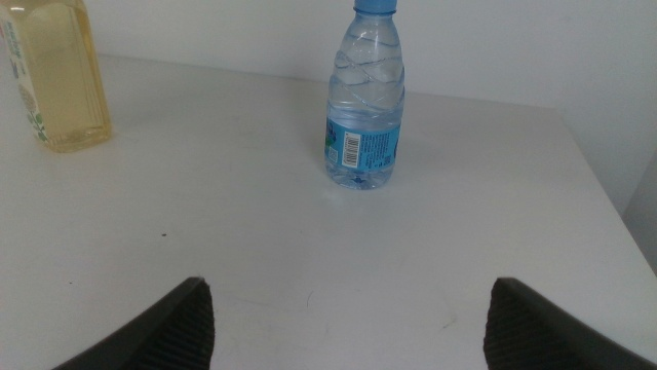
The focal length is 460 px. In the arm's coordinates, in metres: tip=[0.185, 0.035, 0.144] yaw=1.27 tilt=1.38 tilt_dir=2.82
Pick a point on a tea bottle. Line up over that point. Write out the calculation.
Tea bottle: at (55, 83)
Where the gripper would land: below the picture
Offset right in the picture: about -0.240 m
Offset up in the picture: about 0.308 m
Picture right, in the arm's axes = (cos(yaw), sin(yaw)) = (cos(1.27), sin(1.27)) = (0.296, 0.955)
Picture up, in the arm's axes = (-sin(yaw), cos(yaw)) = (-0.955, 0.296)
Move = offset right * picture right + offset up * picture up = -0.240 * (0.296, 0.955) + 0.308 * (-0.955, 0.296) = (-0.365, -0.138) m
Goal = tip + move = (0.185, 0.035) + (-0.365, -0.138) = (-0.180, -0.103) m
Length of the move = sqrt((-0.365)^2 + (-0.138)^2) = 0.390 m
Lined up before the move (within 0.02 m)? 0.390 >= 0.02, so no
